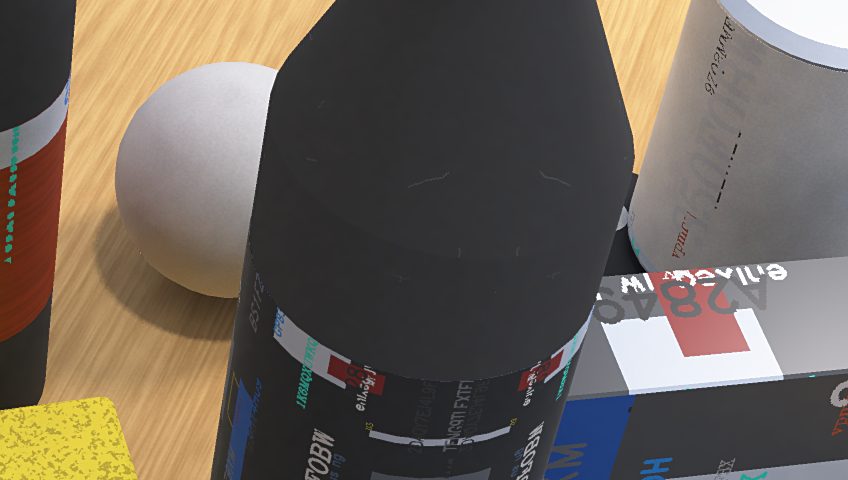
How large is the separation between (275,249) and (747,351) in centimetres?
14.3

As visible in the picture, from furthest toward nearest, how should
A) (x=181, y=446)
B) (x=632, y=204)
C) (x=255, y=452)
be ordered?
(x=632, y=204) > (x=181, y=446) > (x=255, y=452)

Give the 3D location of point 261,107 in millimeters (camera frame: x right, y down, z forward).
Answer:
(-44, -36, 703)

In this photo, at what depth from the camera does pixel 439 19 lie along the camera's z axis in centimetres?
48.5

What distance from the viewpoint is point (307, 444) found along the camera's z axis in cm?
54.8

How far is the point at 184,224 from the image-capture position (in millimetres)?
699

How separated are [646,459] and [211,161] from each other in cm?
15.3

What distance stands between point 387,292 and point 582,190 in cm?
4.4

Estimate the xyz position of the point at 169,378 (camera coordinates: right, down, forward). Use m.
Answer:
(-0.071, 0.039, 0.716)

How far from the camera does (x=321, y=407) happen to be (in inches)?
21.20

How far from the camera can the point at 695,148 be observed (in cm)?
73.0

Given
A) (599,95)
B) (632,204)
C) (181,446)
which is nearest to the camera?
(599,95)

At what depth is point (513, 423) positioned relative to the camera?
0.544m

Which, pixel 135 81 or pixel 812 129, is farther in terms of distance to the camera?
pixel 135 81

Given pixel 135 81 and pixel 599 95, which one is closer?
pixel 599 95

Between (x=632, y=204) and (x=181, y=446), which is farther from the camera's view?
(x=632, y=204)

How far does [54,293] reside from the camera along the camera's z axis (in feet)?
2.401

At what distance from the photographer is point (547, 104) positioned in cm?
49.3

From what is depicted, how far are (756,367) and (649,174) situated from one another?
155mm

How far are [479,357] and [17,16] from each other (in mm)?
146

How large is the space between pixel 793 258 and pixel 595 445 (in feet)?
0.491

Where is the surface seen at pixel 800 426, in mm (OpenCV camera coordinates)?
(92, 46, 629)

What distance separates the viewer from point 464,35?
1.588 feet
